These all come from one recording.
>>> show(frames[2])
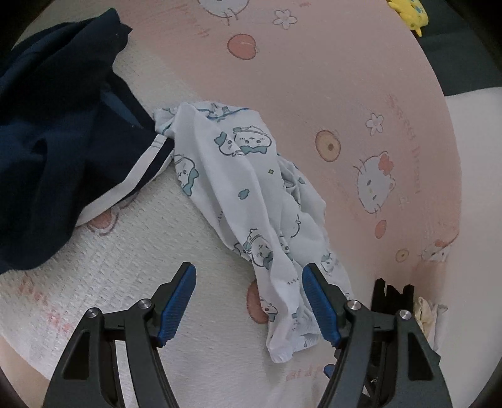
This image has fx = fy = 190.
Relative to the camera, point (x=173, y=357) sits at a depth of 5.4 inches.
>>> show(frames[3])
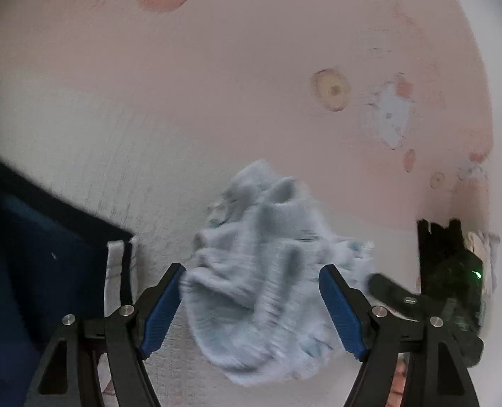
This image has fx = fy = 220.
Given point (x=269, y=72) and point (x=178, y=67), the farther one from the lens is point (x=269, y=72).
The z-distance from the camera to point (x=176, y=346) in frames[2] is 5.7 inches.
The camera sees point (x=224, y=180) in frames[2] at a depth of 6.8 inches.
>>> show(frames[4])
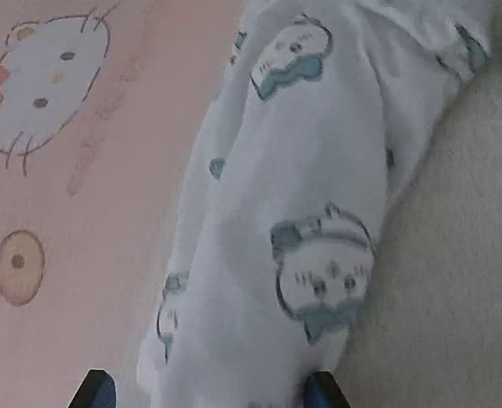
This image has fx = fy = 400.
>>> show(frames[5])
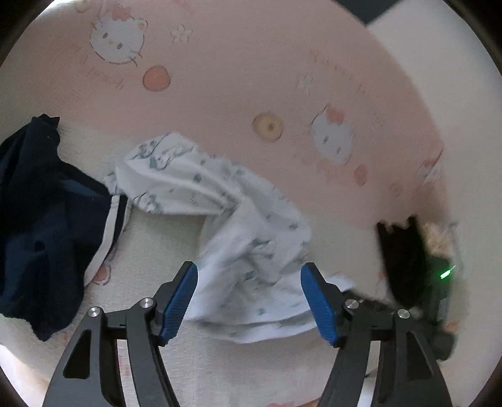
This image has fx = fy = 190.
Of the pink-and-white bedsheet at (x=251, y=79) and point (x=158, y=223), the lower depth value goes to point (x=158, y=223).
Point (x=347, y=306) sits 2.7 inches from the camera.
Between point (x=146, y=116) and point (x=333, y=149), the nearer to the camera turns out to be point (x=146, y=116).
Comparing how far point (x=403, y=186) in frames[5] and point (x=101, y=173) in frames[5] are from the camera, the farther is point (x=403, y=186) in frames[5].
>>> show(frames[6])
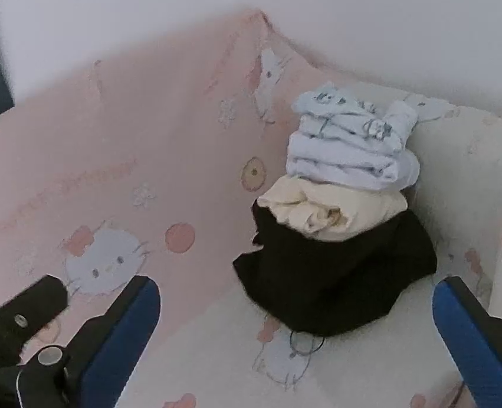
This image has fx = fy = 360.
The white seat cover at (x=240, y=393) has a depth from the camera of 18.0 inches.
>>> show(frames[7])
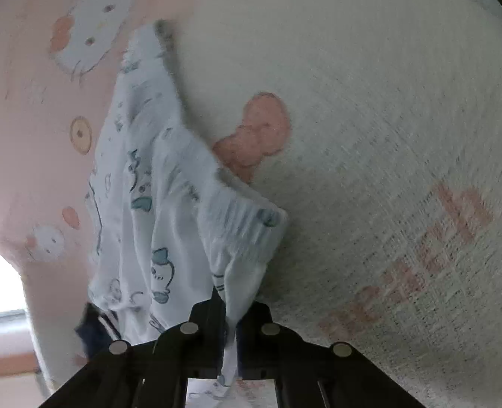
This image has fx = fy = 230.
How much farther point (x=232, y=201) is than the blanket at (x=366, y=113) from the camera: 1.0 inches.
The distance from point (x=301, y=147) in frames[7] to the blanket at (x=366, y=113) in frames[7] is 1.3 inches.
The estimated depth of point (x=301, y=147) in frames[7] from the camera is 3.8 inches.
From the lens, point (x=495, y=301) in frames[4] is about 4.1 inches away.
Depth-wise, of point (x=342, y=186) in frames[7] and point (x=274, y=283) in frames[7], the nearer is point (x=342, y=186) in frames[7].
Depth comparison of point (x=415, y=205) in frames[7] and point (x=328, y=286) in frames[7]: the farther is point (x=328, y=286) in frames[7].
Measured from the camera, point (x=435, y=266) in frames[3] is 14.4 inches away.
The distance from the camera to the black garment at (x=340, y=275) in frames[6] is 18.4 inches.
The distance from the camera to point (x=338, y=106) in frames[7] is 3.3 inches.
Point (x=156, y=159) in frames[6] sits 29.2 inches from the camera.
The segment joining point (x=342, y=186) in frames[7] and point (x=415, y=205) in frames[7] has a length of 1.2 inches.
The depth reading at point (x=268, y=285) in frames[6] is 21.7 inches.
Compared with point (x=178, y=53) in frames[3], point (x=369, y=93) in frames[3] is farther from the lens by 4.9 inches.
